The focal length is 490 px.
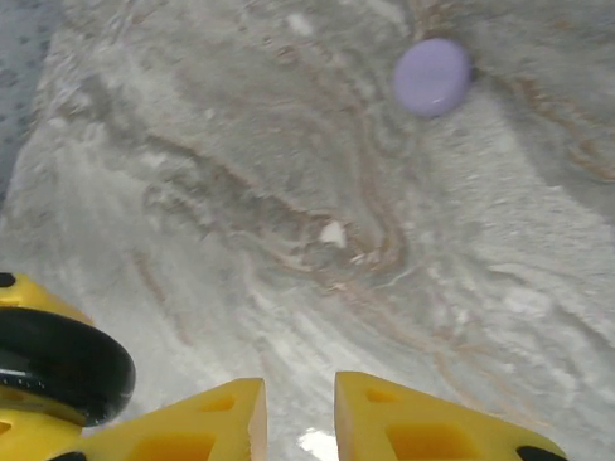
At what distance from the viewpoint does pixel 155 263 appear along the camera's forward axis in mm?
457

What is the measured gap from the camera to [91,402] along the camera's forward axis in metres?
0.126

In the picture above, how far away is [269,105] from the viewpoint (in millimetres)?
405

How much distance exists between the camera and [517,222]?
0.284m

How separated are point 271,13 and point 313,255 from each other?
0.713ft

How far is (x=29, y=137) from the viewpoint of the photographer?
0.644m

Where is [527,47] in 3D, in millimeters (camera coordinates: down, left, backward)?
(-110, -132, -293)

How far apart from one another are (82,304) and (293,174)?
29.0cm

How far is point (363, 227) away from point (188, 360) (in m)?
0.194

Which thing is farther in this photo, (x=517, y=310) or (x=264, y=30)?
(x=264, y=30)

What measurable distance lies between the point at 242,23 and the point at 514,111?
26.1 cm

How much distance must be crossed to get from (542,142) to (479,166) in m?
0.037

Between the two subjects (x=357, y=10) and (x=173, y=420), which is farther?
(x=357, y=10)

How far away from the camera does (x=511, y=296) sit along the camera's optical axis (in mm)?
280

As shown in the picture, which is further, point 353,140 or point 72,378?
point 353,140

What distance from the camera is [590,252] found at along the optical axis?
0.261 meters

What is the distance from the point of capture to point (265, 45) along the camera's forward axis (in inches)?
16.40

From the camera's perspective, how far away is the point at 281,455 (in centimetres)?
35.1

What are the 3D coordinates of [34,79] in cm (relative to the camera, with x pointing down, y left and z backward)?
(-22.1, 40.1, -69.8)

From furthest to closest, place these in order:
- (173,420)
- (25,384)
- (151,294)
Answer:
1. (151,294)
2. (25,384)
3. (173,420)

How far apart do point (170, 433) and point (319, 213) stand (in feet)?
0.966

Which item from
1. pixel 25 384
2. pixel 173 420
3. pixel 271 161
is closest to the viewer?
pixel 173 420

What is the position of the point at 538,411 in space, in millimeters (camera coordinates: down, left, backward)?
(95, -122, -265)
